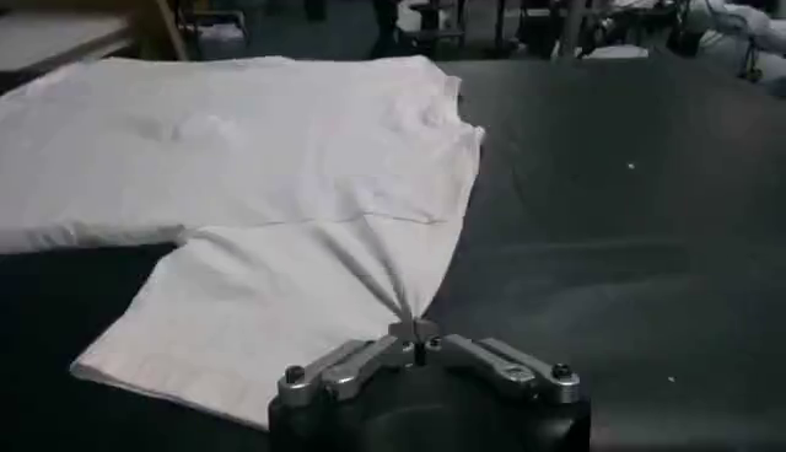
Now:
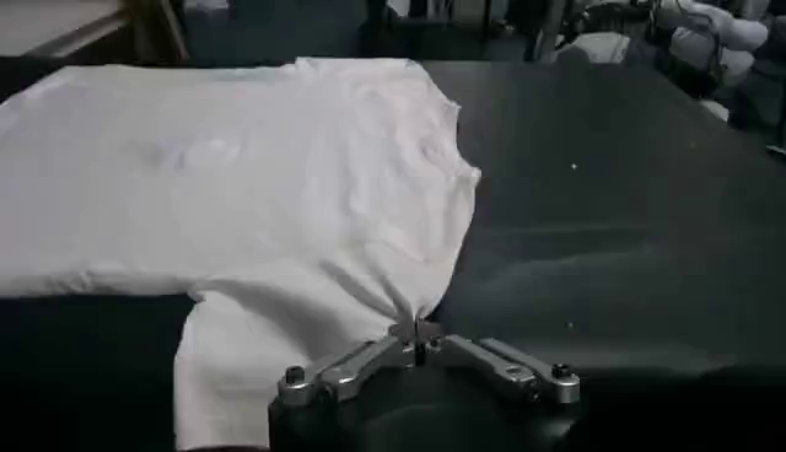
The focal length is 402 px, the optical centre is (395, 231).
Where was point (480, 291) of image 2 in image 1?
[509, 321]
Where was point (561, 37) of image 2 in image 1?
[579, 49]
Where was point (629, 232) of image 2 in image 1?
[695, 242]
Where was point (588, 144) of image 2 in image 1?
[628, 141]
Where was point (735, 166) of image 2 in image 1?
out of view
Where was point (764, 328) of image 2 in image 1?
out of view
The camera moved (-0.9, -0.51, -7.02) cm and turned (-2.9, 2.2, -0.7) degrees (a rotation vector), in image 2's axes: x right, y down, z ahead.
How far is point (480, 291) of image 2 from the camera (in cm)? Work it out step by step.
Match in image 1: (509, 321)
Lens distortion: small
Corrected for the turn = (509, 321) rotated by (2.9, -2.2, 0.7) degrees = (490, 300)
Parallax in x = 490 - 480 = 10 px
Pixels from centre = 490 - 395 = 95 px
Depth = (focal length · move right - pixels from centre · move ahead) / parallax = (402 · (-0.9) - 95 · (-7.02)) / 10 = (-361.8 - (-666.9)) / 10 = 305.1 / 10 = 30.5 cm
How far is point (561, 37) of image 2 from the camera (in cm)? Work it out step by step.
Match in image 1: (579, 49)
Lens distortion: small
Corrected for the turn = (579, 49) rotated by (2.9, -2.2, 0.7) degrees = (567, 29)
Parallax in y = 29 - 37 = -8 px, too small to triangulate
Depth by eye ≈ 183.3 cm
